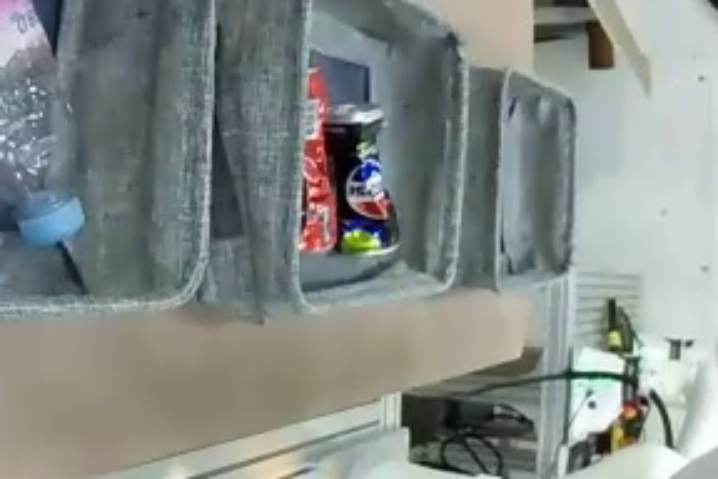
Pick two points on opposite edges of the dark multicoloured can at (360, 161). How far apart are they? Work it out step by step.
Real size ≈ 11.7 cm
Edges: (355, 104), (369, 256)
Size in pixels = √((369 − 355)² + (256 − 104)²) = 153 px
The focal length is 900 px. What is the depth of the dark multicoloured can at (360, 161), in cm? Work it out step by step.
Distance = focal length × real size / size in pixels = 900 × 11.7 / 153 = 68.8 cm
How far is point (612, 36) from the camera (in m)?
2.42
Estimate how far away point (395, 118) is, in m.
0.76
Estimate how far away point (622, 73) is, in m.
3.42
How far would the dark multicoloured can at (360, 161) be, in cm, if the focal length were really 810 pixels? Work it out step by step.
Distance = focal length × real size / size in pixels = 810 × 11.7 / 153 = 61.9 cm
